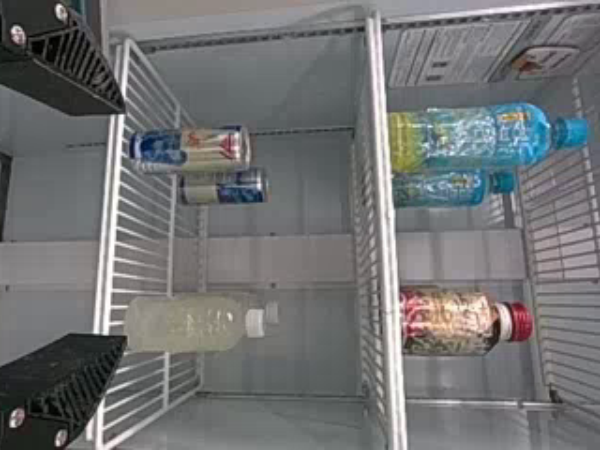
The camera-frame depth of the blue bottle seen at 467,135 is 417 millimetres.
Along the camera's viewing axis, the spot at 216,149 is 444 millimetres out.
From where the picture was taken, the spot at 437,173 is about 578 millimetres away.
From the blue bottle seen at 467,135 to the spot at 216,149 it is 260 millimetres.
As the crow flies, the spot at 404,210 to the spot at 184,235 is 406 millimetres.
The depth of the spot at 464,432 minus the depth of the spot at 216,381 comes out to -225 millimetres.
